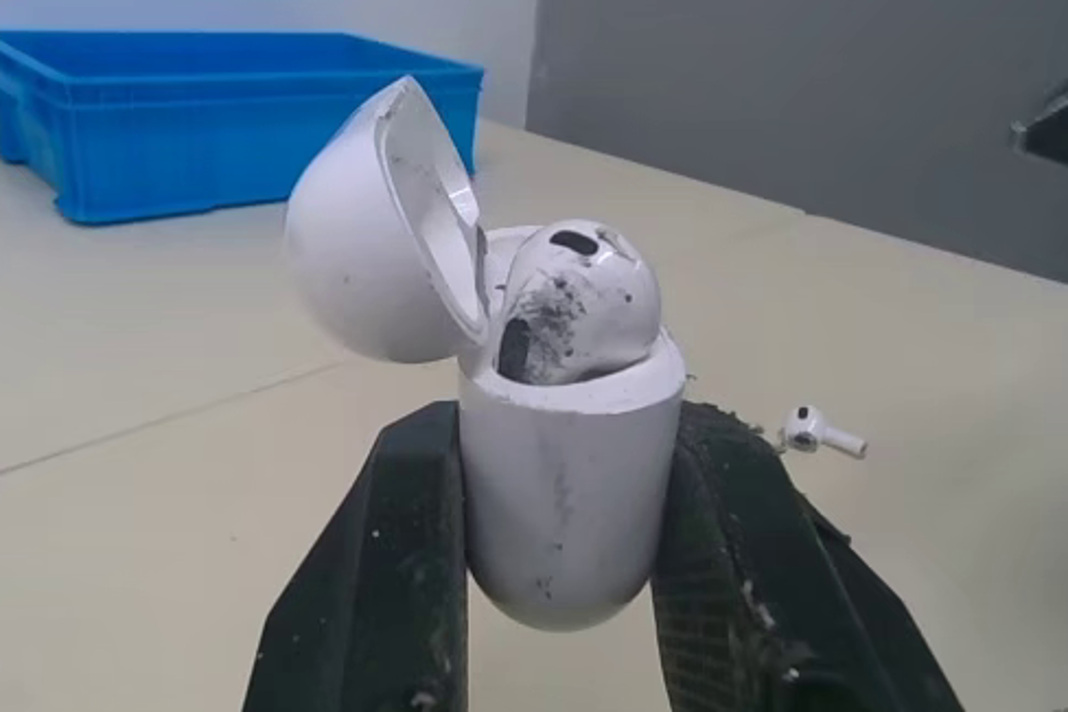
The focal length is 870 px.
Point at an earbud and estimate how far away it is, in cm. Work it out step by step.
Position in the image: (583, 318)
Opposite edges: (578, 220), (578, 380)
Size in pixels = 380 - 220 = 160 px
Actual size ≈ 1.4 cm
Depth = focal length * actual size / size in pixels = 870 * 1.4 / 160 = 7.6 cm
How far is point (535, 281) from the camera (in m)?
0.072
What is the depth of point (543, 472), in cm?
7.3
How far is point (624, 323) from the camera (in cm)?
7.2
